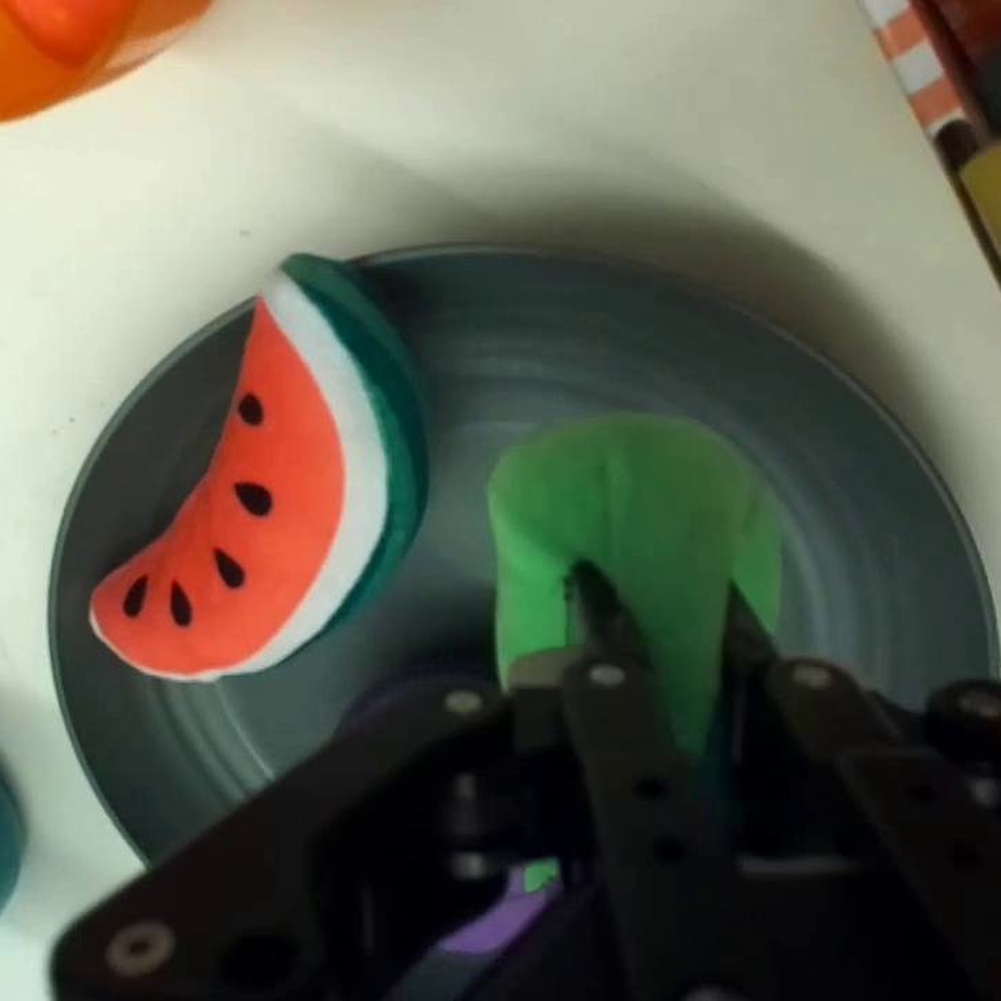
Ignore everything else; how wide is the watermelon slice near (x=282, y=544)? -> 1.9 in
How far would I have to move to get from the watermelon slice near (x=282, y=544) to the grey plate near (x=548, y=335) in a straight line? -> 3.2 in
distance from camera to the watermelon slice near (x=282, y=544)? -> 9.1 in
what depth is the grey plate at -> 9.6 in
